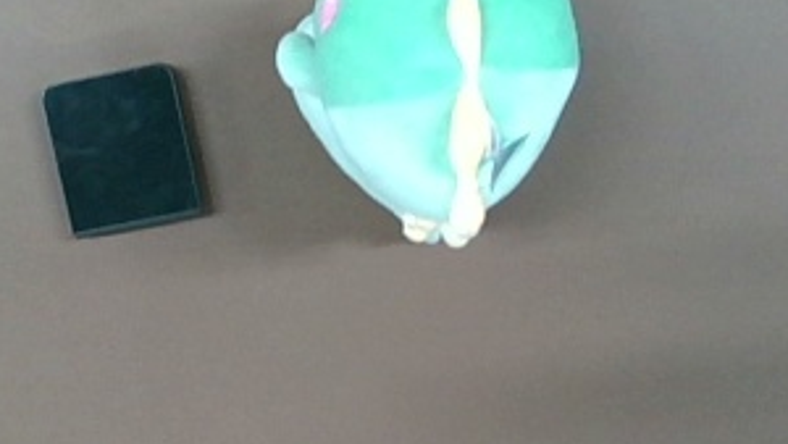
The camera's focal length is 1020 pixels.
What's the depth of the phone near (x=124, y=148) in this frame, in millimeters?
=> I'd say 547 millimeters.
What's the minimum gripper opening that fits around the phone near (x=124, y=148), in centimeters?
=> roughly 7.8 centimeters
